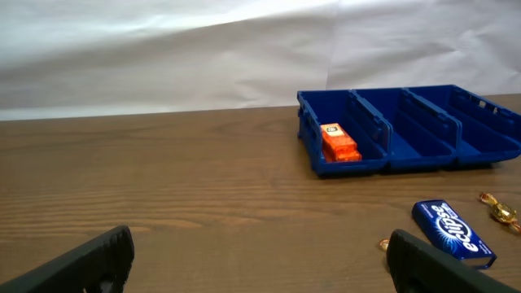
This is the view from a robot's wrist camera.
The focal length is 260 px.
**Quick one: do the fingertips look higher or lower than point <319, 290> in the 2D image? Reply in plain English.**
The fingertips are higher in the 2D image.

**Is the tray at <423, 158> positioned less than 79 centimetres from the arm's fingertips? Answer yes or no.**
Yes

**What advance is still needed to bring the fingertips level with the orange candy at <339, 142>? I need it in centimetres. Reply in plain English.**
Depth-wise, along the approach, the orange candy at <339, 142> lies in front of the fingers by 29.5 centimetres.

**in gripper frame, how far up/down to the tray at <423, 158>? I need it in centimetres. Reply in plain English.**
The up/down move of the end effector in its own frame that lines it up with the tray at <423, 158> is 10.6 centimetres down.

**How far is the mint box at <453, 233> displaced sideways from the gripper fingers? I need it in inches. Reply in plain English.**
The lateral move that lines the hand up with the mint box at <453, 233> is 7.8 inches right.

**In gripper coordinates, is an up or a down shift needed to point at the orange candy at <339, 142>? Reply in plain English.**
For pointing at the orange candy at <339, 142>, the required vertical shift in the gripper's frame is down.

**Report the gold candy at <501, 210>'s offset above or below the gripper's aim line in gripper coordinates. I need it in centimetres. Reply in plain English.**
In the end effector's frame, the vertical correction needed to align with the gold candy at <501, 210> is 13.3 centimetres down.

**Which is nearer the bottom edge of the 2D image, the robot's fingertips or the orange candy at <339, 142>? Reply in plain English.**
The robot's fingertips are nearer the bottom of the 2D image than the orange candy at <339, 142>.

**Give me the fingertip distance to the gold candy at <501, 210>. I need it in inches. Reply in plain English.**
The distance from the fingertips to the gold candy at <501, 210> is 14.5 inches.

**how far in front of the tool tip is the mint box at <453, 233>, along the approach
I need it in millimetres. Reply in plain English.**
The along-axis distance from the fingertips to the mint box at <453, 233> works out to 147 millimetres.

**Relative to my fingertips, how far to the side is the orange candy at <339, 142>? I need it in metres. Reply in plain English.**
The sideways correction needed to align the end effector with the orange candy at <339, 142> is 0.109 metres right.

